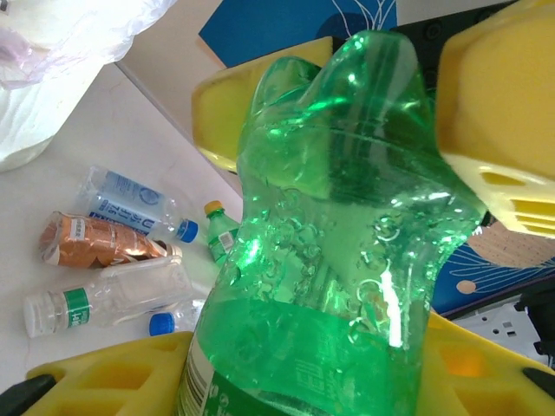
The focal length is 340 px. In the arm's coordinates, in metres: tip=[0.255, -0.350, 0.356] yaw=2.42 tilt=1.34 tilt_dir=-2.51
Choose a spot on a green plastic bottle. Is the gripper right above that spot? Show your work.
Green plastic bottle: pixel (338, 261)
Going straight down, the gripper lands at: (283, 334)
Offset right in the image ≈ -0.022 m (as if seen from straight overhead; perspective puts the point's pixel right of the landing spot)
Offset up in the image ≈ -0.009 m (as if seen from straight overhead; perspective puts the point's pixel above the landing spot)
Image right, in the arm's axes = (cos(yaw), sin(yaw)) = (cos(2.42), sin(2.42)) = (-0.751, 0.661)
Image up, in the arm's axes = (-sin(yaw), cos(yaw)) = (-0.661, -0.751)
Move = offset right × image right + offset up × image up = -0.022 × (-0.751, 0.661) + (-0.009) × (-0.661, -0.751) = (0.022, -0.008) m
Goal = tip + move = (0.255, -0.350) + (0.022, -0.008) = (0.277, -0.358) m
Distance to move = √(0.022² + (-0.008)²) = 0.023 m
Lined up (within 0.02 m)? 0.023 ≥ 0.02, so no
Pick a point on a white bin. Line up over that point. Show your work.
White bin: pixel (35, 96)
Going straight down, the gripper lands at: (283, 334)
Offset right in the image ≈ -0.133 m
Offset up in the image ≈ 0.244 m
Image right, in the arm's axes = (cos(yaw), sin(yaw)) = (cos(2.42), sin(2.42)) = (-0.751, 0.661)
Image up, in the arm's axes = (-sin(yaw), cos(yaw)) = (-0.661, -0.751)
Move = offset right × image right + offset up × image up = -0.133 × (-0.751, 0.661) + 0.244 × (-0.661, -0.751) = (-0.061, -0.271) m
Goal = tip + move = (0.255, -0.350) + (-0.061, -0.271) = (0.194, -0.621) m
Distance to move = √((-0.061)² + (-0.271)²) = 0.278 m
Lined up already (within 0.02 m)? 0.278 ≥ 0.02, so no
